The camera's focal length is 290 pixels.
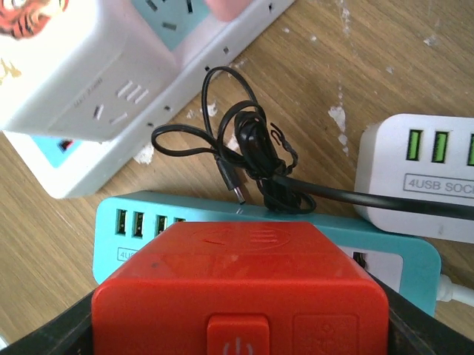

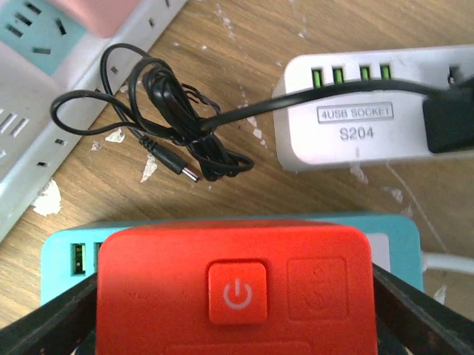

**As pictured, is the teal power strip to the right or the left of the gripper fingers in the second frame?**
left

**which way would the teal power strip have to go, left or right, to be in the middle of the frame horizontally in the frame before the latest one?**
right

